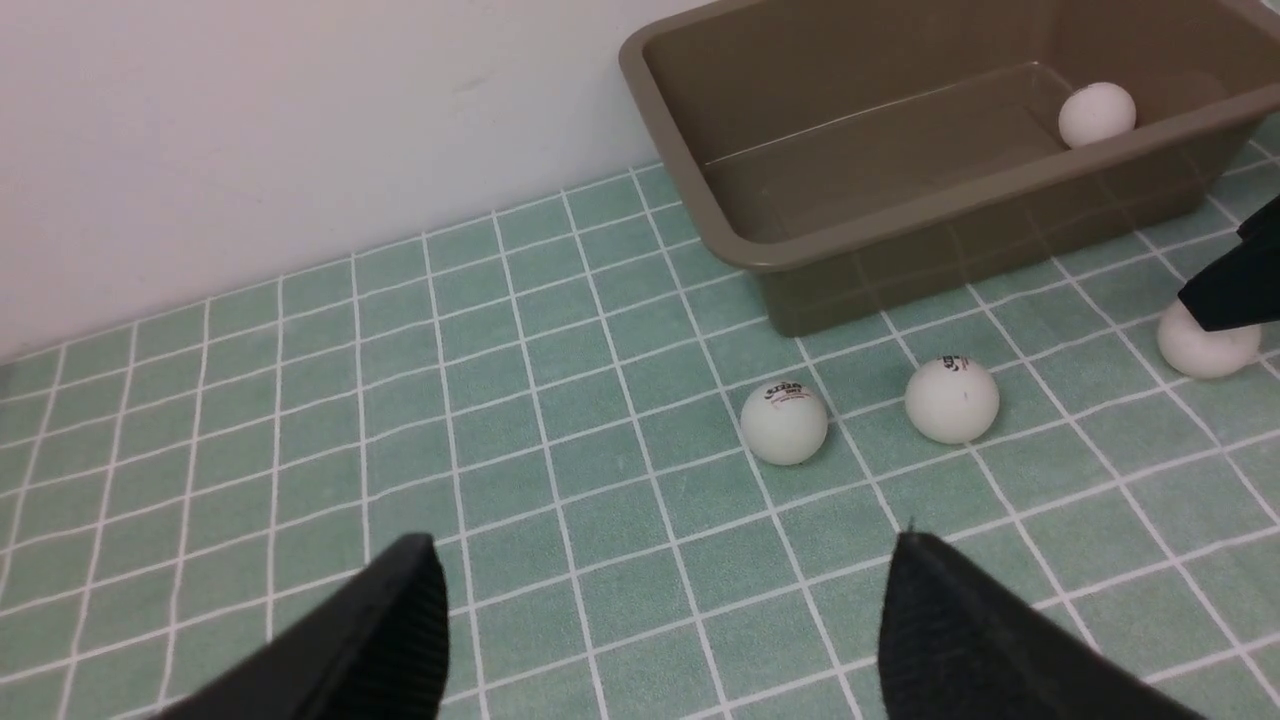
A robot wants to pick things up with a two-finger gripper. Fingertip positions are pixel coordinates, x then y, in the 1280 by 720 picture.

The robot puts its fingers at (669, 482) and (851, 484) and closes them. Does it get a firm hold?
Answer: No

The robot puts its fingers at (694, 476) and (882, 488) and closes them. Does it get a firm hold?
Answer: No

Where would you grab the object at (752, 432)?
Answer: [[720, 432], [851, 448]]

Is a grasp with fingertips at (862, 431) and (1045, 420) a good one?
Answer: Yes

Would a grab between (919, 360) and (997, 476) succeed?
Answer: No

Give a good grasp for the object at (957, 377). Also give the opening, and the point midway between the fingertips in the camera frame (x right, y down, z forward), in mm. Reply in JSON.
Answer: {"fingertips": [[865, 421], [1039, 413]], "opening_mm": 77, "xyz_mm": [143, 21, 421]}

